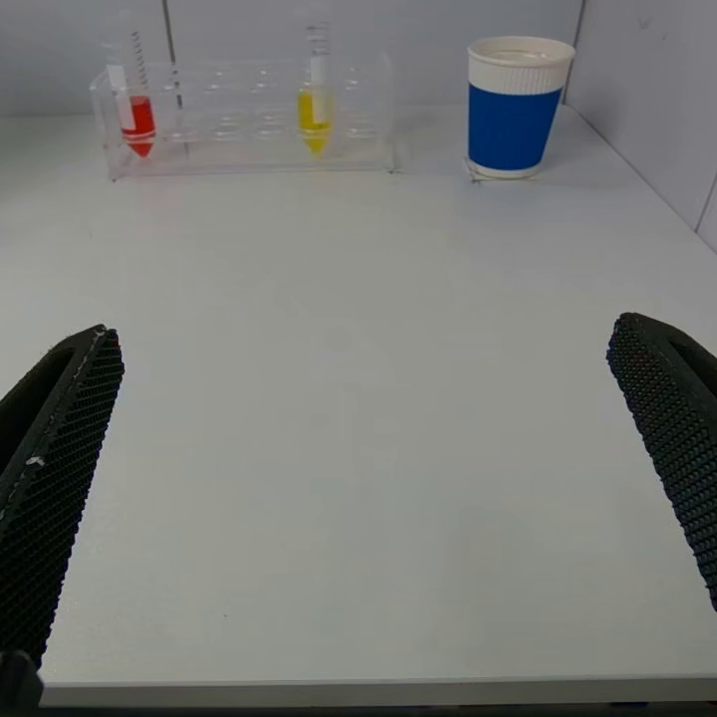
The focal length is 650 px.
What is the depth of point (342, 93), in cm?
55.0
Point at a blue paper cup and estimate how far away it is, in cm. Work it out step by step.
Location: (521, 66)
Edge pixels: (469, 107), (556, 108)
Size in pixels = √((556 - 469)² + (108 - 107)²) = 87 px
True size ≈ 6.3 cm
Distance from the camera = focal length × true size / size in pixels = 650 × 6.3 / 87 = 47.1 cm
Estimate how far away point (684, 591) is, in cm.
23.0
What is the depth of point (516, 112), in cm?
47.6
